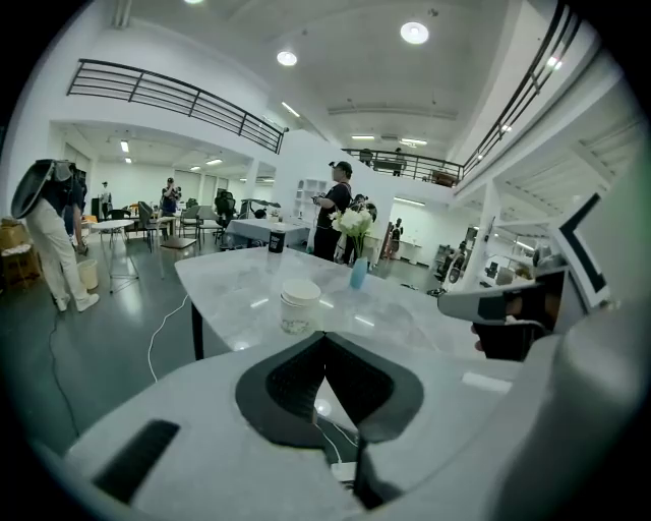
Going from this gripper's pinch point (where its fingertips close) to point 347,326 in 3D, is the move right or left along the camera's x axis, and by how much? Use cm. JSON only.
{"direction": "right", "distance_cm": 4.7}

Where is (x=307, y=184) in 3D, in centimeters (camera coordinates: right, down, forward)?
(-49.8, -201.4, 405.7)

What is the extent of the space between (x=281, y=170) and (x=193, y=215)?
3086mm

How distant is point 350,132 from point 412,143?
2.98 meters

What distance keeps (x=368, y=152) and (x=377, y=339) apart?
631.6 centimetres

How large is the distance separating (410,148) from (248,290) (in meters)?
8.13

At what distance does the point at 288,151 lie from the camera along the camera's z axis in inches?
169.87

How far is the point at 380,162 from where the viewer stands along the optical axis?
478.9cm

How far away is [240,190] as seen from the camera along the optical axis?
16.252 feet

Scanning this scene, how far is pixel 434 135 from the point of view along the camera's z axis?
463.3cm

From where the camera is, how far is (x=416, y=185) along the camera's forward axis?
168.31 inches

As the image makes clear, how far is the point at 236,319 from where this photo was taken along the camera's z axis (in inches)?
11.74

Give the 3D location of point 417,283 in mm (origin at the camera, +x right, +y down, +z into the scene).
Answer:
(2154, 628, 3270)

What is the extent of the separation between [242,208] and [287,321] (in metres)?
4.20

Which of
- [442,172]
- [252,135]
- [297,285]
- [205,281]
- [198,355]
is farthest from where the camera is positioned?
[442,172]

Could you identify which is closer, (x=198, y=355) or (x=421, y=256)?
(x=198, y=355)

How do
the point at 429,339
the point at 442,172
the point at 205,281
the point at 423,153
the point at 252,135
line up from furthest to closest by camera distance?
the point at 423,153
the point at 442,172
the point at 252,135
the point at 205,281
the point at 429,339

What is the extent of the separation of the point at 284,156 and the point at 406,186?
13.340 feet

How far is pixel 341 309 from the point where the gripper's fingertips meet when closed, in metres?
0.34

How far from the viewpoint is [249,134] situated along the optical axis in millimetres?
3427

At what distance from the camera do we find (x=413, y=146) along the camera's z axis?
5.42 meters

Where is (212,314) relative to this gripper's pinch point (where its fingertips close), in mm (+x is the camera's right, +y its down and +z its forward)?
(-260, 76, 175)

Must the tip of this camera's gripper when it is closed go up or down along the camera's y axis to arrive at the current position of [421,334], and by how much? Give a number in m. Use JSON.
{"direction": "down", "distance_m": 0.167}

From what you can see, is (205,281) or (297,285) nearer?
(297,285)

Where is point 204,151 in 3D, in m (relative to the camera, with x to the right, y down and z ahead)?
(-3.343, -2.934, 3.111)

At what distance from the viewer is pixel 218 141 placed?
9.381ft
